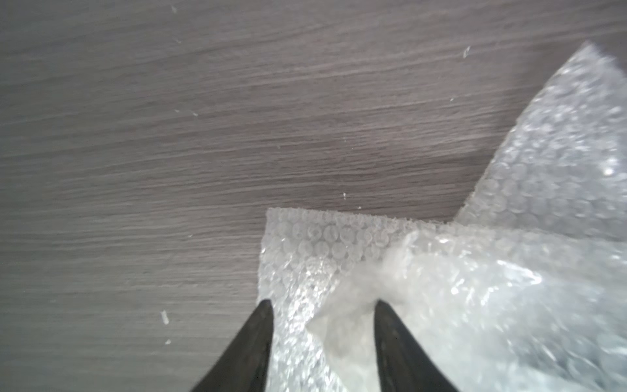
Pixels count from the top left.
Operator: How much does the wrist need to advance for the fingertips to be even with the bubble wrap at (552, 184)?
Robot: 0.047 metres.
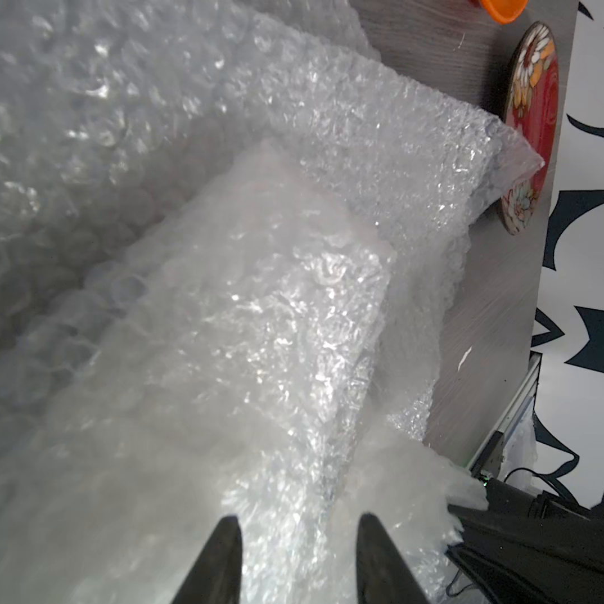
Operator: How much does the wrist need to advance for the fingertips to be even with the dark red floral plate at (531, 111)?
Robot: 0.321 metres.
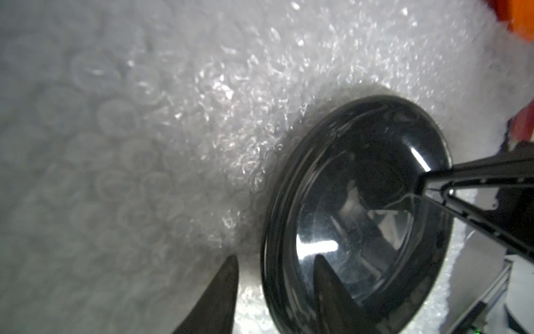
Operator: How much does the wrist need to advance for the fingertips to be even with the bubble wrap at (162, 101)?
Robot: 0.013 metres.
